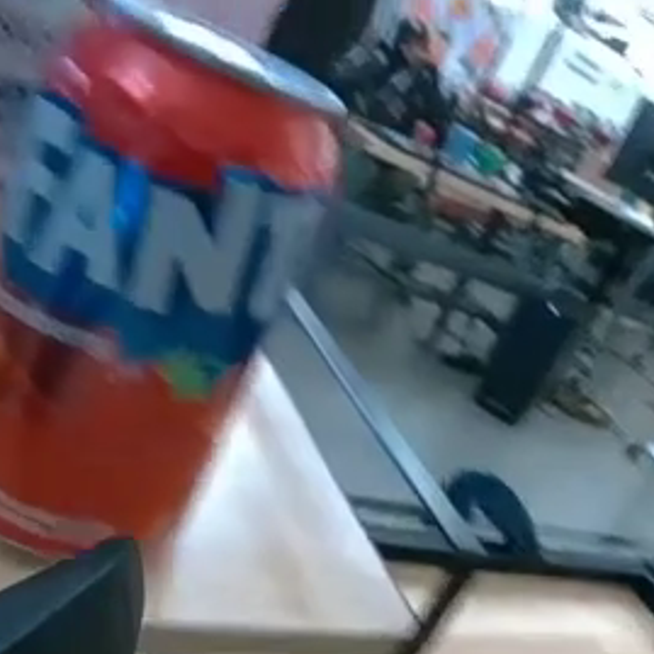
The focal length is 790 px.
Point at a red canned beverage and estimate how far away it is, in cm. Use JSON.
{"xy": [181, 151], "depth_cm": 14.7}
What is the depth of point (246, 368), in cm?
18.4
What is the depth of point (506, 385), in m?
3.785
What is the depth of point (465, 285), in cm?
436.5
